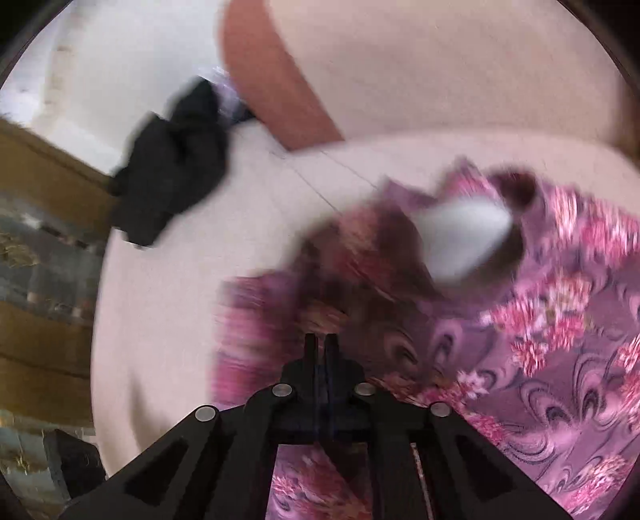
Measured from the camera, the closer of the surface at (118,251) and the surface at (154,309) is the surface at (154,309).
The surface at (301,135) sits 21.1 centimeters from the camera.
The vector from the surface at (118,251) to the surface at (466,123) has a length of 57.9 centimeters.
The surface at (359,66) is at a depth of 13.3 centimeters.
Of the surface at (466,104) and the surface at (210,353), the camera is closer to the surface at (466,104).
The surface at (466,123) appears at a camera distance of 14.0 centimeters.
